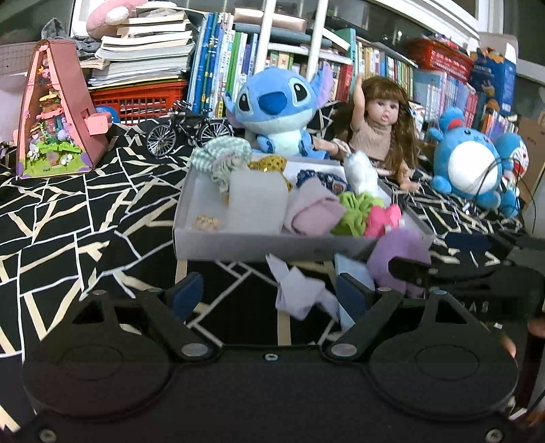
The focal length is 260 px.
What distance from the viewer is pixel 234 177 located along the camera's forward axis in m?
0.258

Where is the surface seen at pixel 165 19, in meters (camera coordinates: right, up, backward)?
(-0.218, 0.403, -0.374)

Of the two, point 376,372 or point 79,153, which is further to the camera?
point 79,153

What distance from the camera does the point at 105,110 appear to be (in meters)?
0.424

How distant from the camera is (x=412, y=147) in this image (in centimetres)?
48.0

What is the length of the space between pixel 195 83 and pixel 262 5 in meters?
0.447

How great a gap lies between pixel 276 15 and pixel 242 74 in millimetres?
167

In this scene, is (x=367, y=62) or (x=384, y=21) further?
(x=384, y=21)

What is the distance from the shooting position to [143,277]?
203mm

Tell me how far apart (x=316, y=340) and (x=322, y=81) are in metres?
0.453

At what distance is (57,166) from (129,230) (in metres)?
0.263

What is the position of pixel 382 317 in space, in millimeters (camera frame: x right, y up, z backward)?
(35, -33, -71)

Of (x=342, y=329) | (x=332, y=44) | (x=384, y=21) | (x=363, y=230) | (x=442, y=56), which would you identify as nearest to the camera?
(x=342, y=329)

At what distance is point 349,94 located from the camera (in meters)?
0.528

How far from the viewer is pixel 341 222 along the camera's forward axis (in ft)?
0.893

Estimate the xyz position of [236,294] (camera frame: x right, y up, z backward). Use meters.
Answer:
(-0.030, -0.068, -0.209)

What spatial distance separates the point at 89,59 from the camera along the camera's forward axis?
33.6 cm

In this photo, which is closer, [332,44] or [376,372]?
[376,372]

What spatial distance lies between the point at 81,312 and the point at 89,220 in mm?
243

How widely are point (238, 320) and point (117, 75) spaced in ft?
1.642

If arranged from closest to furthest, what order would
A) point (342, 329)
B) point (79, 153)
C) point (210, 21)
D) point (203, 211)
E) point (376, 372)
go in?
point (376, 372) < point (342, 329) < point (203, 211) < point (79, 153) < point (210, 21)

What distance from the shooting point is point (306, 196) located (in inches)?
10.41

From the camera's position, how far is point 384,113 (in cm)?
45.2
